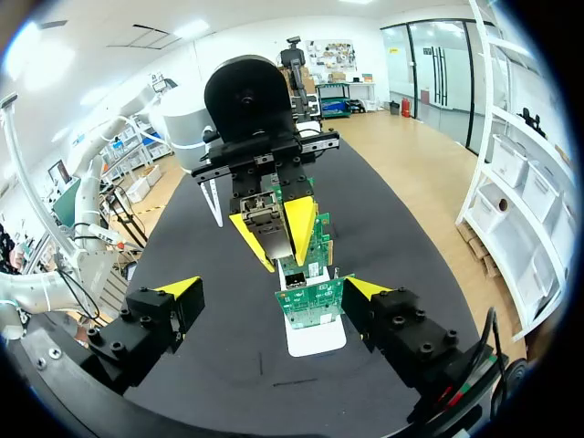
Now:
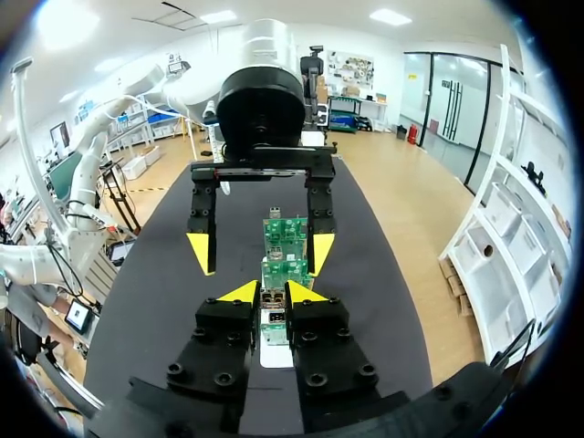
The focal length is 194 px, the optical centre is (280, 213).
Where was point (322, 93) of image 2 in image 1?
[309, 83]
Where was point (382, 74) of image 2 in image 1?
[364, 54]
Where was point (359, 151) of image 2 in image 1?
[357, 134]
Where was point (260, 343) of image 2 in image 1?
[286, 328]
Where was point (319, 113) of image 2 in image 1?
[310, 103]
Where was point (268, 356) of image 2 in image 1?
[297, 343]
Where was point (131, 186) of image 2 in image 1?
[138, 208]
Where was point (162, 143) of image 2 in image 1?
[161, 162]
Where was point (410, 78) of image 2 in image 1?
[391, 52]
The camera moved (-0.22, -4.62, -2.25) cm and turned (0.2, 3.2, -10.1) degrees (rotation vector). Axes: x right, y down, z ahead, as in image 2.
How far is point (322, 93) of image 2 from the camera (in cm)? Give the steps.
Same point in image 1: (309, 83)
Lens distortion: too large to triangulate
Estimated depth ≈ 301.6 cm
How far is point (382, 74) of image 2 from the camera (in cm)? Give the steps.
Same point in image 1: (364, 54)
Lens distortion: too large to triangulate
Estimated depth ≈ 308.3 cm
